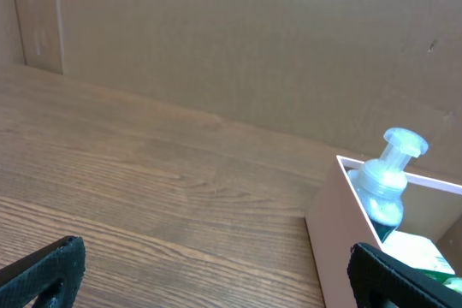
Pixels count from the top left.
how far is the hand from the box at 446,216 at the finger tips
Round it. Spell it out.
=> forty centimetres
how far is the hand from the bottle at 379,180 at the finger tips
Round it. Spell it out.
=> twenty-three centimetres
